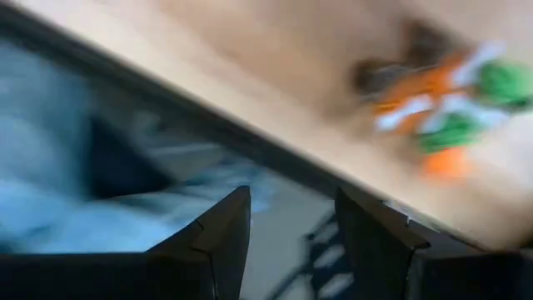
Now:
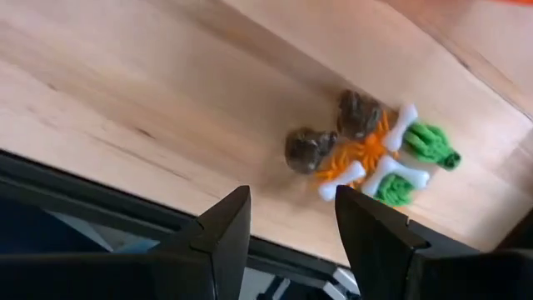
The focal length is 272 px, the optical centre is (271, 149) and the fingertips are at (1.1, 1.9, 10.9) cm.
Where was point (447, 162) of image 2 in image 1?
[519, 104]
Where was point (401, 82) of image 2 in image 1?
[487, 17]
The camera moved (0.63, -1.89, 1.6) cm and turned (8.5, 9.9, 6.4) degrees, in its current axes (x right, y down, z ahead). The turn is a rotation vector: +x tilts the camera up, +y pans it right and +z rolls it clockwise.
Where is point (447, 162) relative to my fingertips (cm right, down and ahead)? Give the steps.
Match in image 1: (519, 104)
Lens distortion: small
Corrected for the turn = (519, 104) rotated by (-8.5, -9.9, -6.4) degrees = (437, 127)
Disparity in y = 127 - 162 = -35 px
Pixels from centre = 127 - 149 = -22 px
Depth = (focal length · move down - pixels from centre · move ahead) / disparity = (272 · (-1.89) - (-22) · 1.6) / (-35) = (-514.08 - (-35.2)) / (-35) = -478.88 / (-35) = 13.7 cm
Right of the camera = (x - centre x) · depth / focal length = (447 - 271) · 13.7 / 272 = 8.9 cm
Down from the camera = (y - centre y) · depth / focal length = (162 - 149) · 13.7 / 272 = 0.7 cm
Offset = (right, down, depth) - fingertips = (8.9, 0.7, 13.7) - (1.1, 1.9, 10.9) = (7.8, -1.2, 2.8) cm
Between the fingers? no
